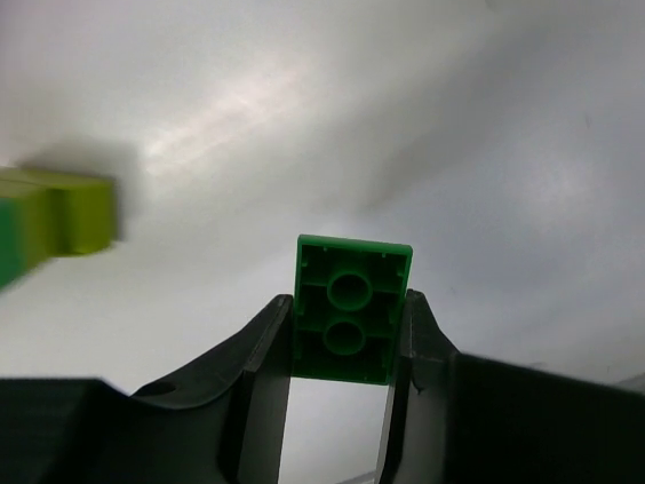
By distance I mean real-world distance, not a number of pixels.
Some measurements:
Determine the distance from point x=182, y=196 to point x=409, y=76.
10.7 centimeters.
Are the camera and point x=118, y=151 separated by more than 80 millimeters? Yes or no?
Yes.
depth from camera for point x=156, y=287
21.6 centimeters.
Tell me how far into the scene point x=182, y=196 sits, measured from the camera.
19.8 centimeters.
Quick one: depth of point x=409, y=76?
17.4 centimeters.
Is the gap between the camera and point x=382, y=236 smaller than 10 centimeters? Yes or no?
No.
